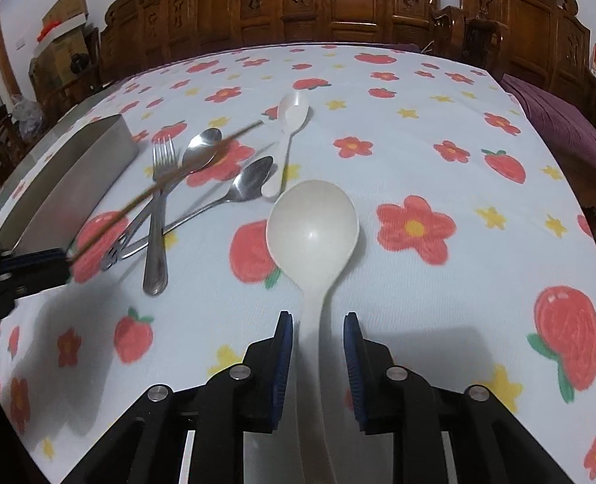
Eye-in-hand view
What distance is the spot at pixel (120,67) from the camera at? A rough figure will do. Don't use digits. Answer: one hundred twenty-eight centimetres
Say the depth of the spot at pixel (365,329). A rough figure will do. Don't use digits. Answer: thirteen centimetres
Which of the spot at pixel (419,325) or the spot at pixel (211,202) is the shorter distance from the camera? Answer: the spot at pixel (419,325)
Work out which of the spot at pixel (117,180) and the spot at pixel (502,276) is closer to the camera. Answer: the spot at pixel (502,276)
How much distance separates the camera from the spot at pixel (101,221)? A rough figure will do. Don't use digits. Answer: twenty-two centimetres
